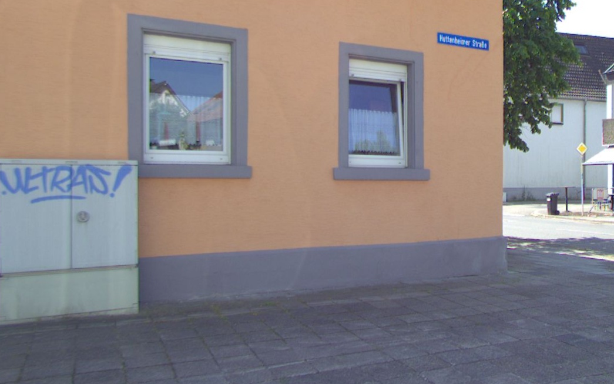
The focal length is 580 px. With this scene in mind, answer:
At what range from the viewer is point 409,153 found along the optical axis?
7.80m

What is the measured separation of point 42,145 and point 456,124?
4957mm

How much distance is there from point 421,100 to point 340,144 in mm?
1331

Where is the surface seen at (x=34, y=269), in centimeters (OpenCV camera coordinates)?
(-240, 67, 576)

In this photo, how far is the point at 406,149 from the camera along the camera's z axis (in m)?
7.90

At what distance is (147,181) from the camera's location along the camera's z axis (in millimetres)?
6543

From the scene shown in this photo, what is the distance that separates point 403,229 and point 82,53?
4.18 m

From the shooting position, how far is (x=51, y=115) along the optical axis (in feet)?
20.4

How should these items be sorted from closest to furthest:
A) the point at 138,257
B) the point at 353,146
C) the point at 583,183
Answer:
1. the point at 138,257
2. the point at 353,146
3. the point at 583,183

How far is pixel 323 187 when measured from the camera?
7253mm

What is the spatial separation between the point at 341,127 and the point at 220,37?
5.68 feet

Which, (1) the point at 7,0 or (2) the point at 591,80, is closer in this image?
(1) the point at 7,0

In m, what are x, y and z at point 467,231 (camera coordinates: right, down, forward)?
(2.28, 0.55, 8.04)

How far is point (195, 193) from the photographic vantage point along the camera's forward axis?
265 inches

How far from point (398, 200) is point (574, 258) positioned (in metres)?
4.29

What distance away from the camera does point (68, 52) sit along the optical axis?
626 centimetres

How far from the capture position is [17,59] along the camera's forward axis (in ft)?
20.0

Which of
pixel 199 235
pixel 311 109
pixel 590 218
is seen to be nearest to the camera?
pixel 199 235

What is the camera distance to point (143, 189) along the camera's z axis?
6.54m

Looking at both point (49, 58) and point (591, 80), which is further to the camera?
point (591, 80)

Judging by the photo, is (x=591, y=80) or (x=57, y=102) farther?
(x=591, y=80)

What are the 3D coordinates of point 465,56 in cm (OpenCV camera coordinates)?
(225, -184, 798)

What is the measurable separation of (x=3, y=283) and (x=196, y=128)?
7.96 feet
